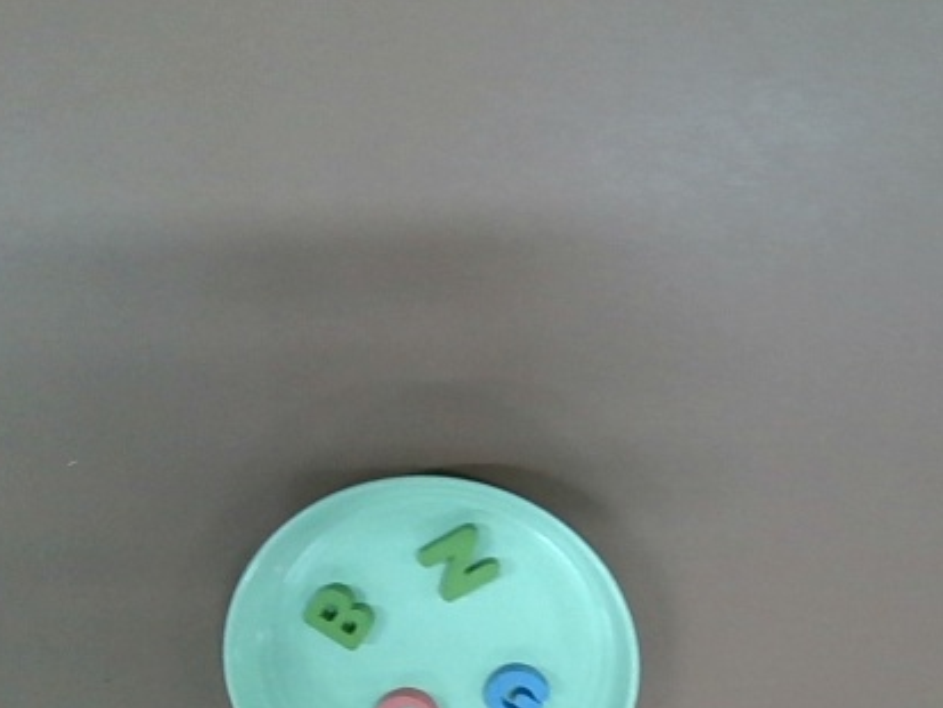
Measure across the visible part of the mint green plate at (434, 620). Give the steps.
Physical size: about 19.6 cm
Opposite edges: (224, 658), (638, 658)
Size in pixels = 638 - 224 = 414 px
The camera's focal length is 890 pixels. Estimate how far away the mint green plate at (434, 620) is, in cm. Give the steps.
Depth = focal length * physical size / size in pixels = 890 * 19.6 / 414 = 42.1 cm
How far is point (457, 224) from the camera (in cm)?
38.8
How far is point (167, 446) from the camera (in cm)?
41.5
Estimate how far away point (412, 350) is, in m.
0.404
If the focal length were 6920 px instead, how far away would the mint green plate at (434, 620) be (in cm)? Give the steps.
Depth = focal length * physical size / size in pixels = 6920 * 19.6 / 414 = 327.6 cm
